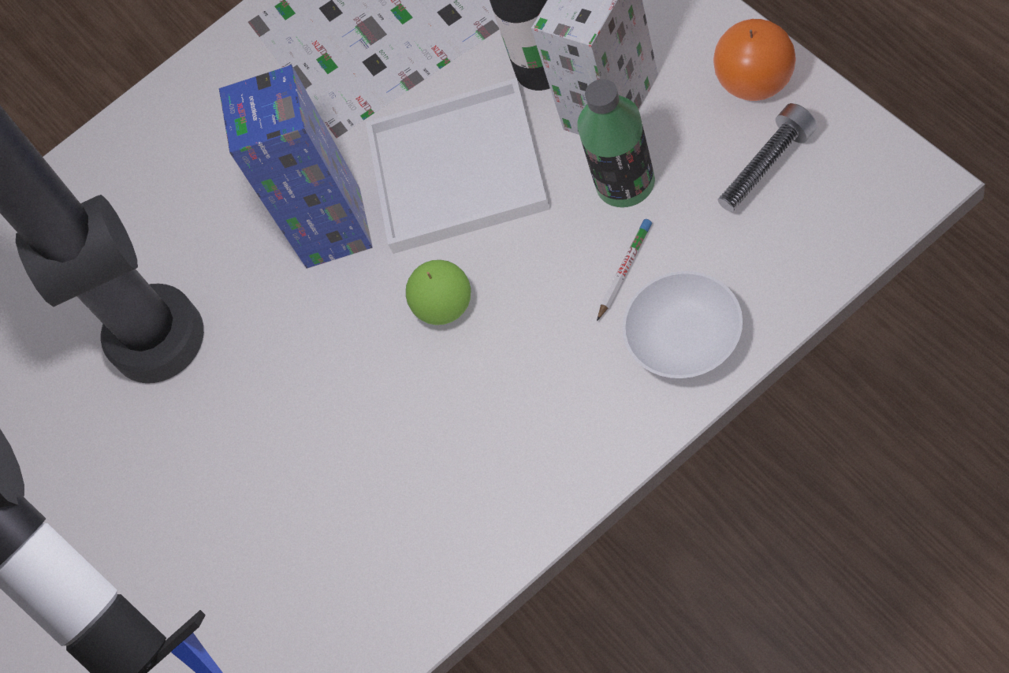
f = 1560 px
(1) Calculate the distance from the spot at x=430, y=53 to the bolt near x=787, y=132.
Solution: Around 41 centimeters
(2) distance from camera to the pencil near x=624, y=267?
Solution: Around 152 centimeters
(3) If I'm looking through this camera, how far away is the tray near x=456, y=166?
Solution: Around 162 centimeters
